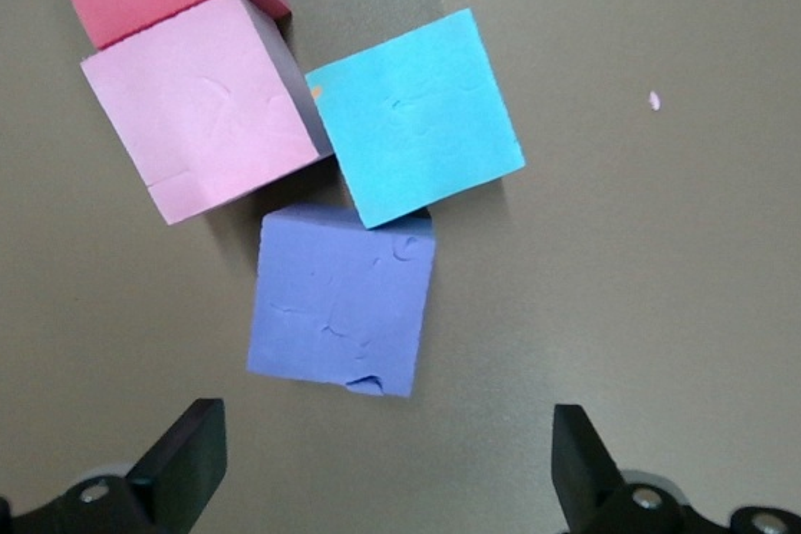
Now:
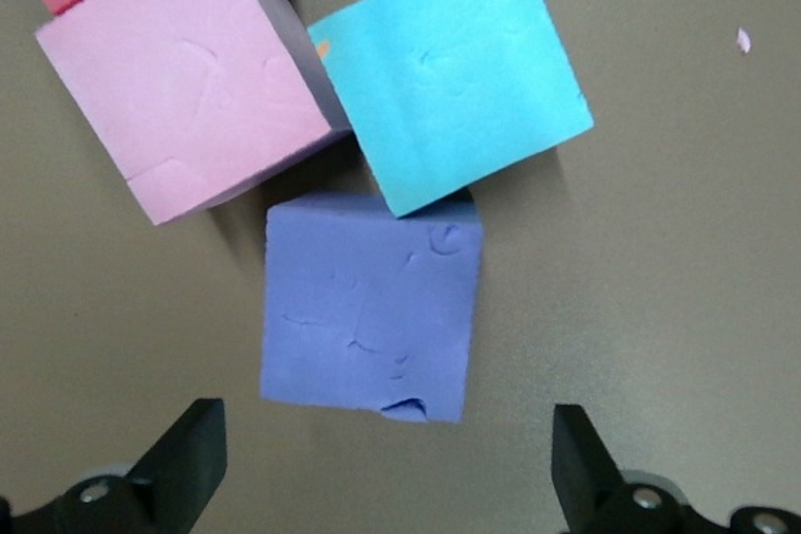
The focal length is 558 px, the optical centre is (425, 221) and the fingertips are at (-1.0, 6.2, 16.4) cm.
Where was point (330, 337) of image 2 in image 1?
[308, 322]
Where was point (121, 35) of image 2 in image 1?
[152, 69]
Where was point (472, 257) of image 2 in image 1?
[427, 264]
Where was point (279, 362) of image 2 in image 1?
[264, 342]
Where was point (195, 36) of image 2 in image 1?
[214, 75]
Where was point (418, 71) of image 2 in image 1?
[390, 114]
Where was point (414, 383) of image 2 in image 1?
[373, 363]
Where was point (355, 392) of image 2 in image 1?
[326, 369]
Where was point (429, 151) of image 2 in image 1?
[396, 177]
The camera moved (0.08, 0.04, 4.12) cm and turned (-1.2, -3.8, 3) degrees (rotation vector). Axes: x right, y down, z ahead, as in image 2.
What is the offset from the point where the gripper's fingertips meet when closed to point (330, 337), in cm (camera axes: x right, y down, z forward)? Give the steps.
Same point in image 1: (308, 322)
Lens distortion: small
Without the rotation = (308, 322) rotated by (1.2, 3.8, -3) degrees = (352, 314)
Shift in y = 314 - 337 = -23 px
Pixels from centre = 314 - 221 = 93 px
Depth = (focal length * move down - pixels from centre * move ahead) / shift = (558 * 0.04 - 93 * 4.12) / (-23) = (22.32 - 383.16) / (-23) = -360.84 / (-23) = 15.7 cm
Right of the camera = (x - centre x) * depth / focal length = (330 - 425) * 15.7 / 558 = -2.7 cm
Down from the camera = (y - centre y) * depth / focal length = (337 - 221) * 15.7 / 558 = 3.3 cm
From the fingertips = (right, down, depth) - fingertips = (-2.7, 3.3, 15.7) - (-1.0, 6.2, 16.4) = (-1.7, -2.9, -0.7) cm
Is that point where the fingertips would close? no
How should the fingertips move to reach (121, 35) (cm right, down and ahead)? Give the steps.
Same point in image 1: (152, 69)
Lens distortion: small
Without the rotation = (152, 69) rotated by (1.2, 3.8, -3) degrees = (188, 74)
Shift in x = 188 - 121 = 67 px
Pixels from centre = 188 - 425 = -237 px
Depth = (focal length * move right - pixels from centre * move ahead) / shift = (558 * 0.08 - (-237) * 4.12) / 67 = (44.64 - (-976.44)) / 67 = 1021.08 / 67 = 15.2 cm
Right of the camera = (x - centre x) * depth / focal length = (121 - 425) * 15.2 / 558 = -8.3 cm
Down from the camera = (y - centre y) * depth / focal length = (35 - 221) * 15.2 / 558 = -5.1 cm
From the fingertips = (right, down, depth) - fingertips = (-8.3, -5.1, 15.2) - (-1.0, 6.2, 16.4) = (-7.3, -11.3, -1.2) cm
Is that point where the fingertips would close? no
